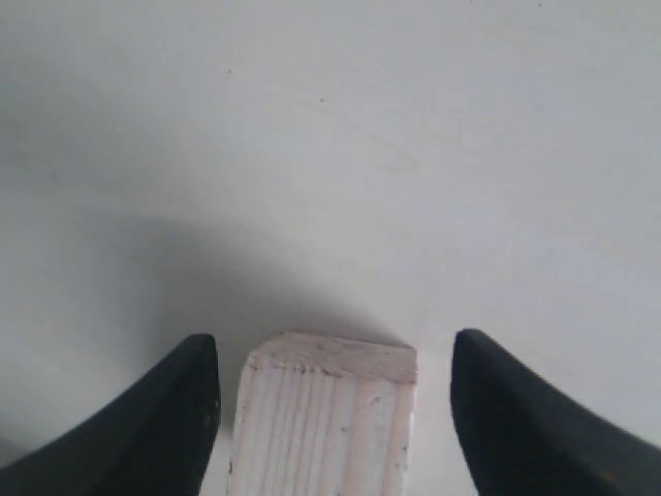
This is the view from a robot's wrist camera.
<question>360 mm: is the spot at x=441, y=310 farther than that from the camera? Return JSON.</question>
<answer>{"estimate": false}</answer>
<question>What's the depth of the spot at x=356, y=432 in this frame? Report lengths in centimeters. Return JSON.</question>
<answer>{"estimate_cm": 14.2}</answer>
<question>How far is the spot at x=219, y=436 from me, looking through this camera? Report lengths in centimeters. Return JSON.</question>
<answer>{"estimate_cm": 20.0}</answer>
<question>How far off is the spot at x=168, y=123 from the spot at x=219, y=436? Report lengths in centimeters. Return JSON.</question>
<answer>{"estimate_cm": 12.7}</answer>
